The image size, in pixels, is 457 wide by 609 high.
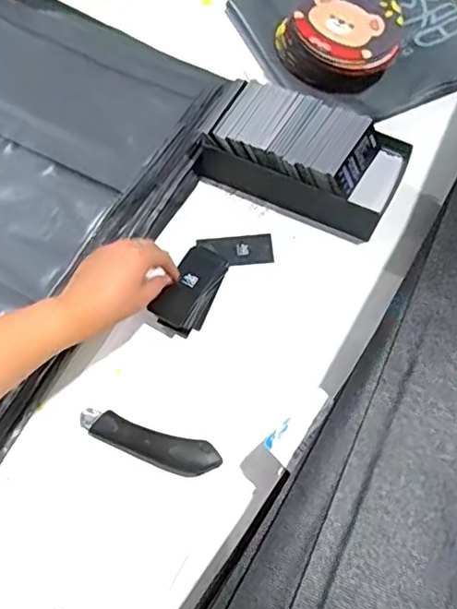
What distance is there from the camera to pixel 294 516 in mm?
452

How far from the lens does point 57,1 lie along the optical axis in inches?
33.75

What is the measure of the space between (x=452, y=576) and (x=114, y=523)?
310mm

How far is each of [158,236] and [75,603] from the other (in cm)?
39.3

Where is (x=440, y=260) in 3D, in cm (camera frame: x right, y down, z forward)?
(19.5, -4.0, 54.3)

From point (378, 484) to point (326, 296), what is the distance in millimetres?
253

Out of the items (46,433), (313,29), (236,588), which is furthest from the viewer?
(313,29)

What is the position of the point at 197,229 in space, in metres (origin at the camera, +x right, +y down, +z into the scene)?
(-0.037, -0.088, 0.691)

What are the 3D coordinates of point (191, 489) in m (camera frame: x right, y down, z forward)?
(-0.037, 0.185, 0.575)

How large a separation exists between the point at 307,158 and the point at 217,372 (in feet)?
0.823

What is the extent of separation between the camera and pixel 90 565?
547mm

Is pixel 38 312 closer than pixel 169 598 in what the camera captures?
Yes

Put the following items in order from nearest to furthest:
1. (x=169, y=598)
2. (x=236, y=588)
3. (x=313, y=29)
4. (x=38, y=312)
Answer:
(x=236, y=588), (x=38, y=312), (x=169, y=598), (x=313, y=29)

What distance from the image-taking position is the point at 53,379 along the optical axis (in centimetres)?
60.2

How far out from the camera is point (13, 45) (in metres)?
0.764

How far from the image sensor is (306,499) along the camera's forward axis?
0.457 metres

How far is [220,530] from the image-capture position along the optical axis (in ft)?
1.816

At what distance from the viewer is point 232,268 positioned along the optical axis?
0.662m

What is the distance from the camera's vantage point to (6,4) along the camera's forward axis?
2.643ft

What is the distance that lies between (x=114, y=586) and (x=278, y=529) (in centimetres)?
19.4

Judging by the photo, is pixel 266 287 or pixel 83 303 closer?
pixel 83 303

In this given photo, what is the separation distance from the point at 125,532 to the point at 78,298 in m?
0.236
